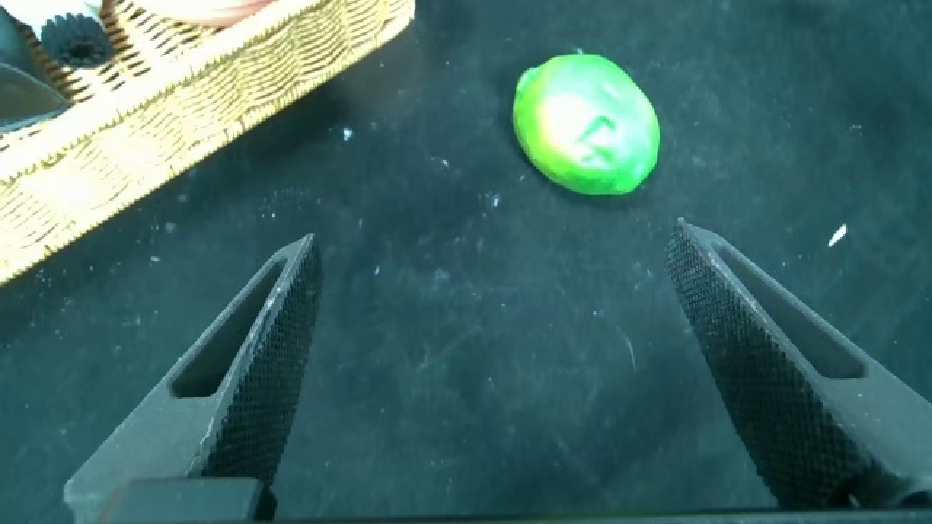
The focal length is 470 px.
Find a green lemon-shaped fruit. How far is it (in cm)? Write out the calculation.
Position in the image: (586, 124)
Endpoints: (513, 123), (658, 123)
Size in the image = 658 - 513 = 145 px
Actual size ~ 7.5 cm
Depth = focal length * actual size / size in the image = 470 * 7.5 / 145 = 24.3 cm
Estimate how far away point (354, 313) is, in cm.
24.3
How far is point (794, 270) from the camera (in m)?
0.299
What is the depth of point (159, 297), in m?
0.227
